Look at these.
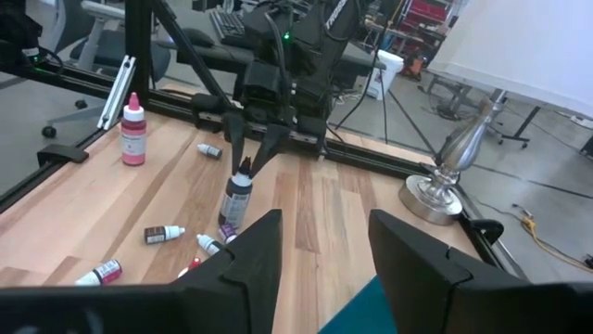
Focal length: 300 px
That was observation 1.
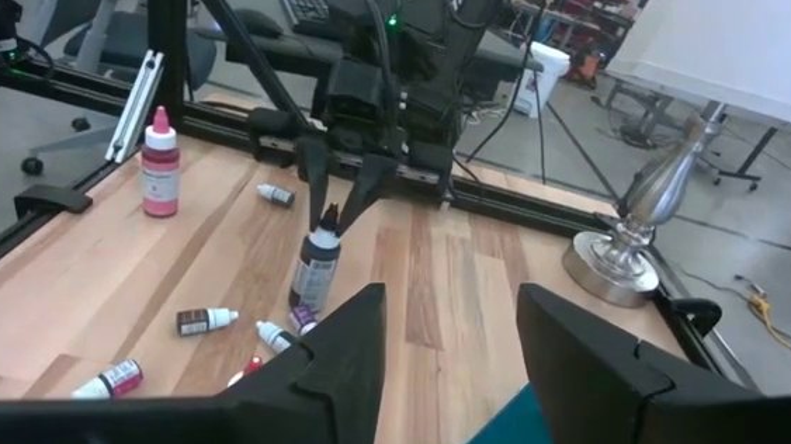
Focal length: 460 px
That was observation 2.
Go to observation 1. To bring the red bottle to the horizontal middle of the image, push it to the right.
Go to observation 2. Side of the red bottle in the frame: left.
